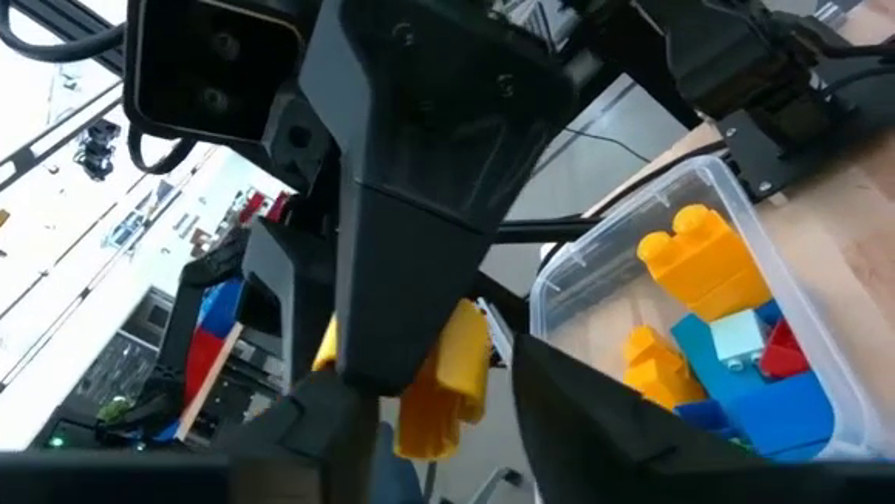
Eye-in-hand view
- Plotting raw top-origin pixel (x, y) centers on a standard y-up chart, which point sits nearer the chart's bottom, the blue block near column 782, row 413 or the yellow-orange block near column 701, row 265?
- the yellow-orange block
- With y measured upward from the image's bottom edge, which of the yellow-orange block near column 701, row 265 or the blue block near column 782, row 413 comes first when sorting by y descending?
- the yellow-orange block
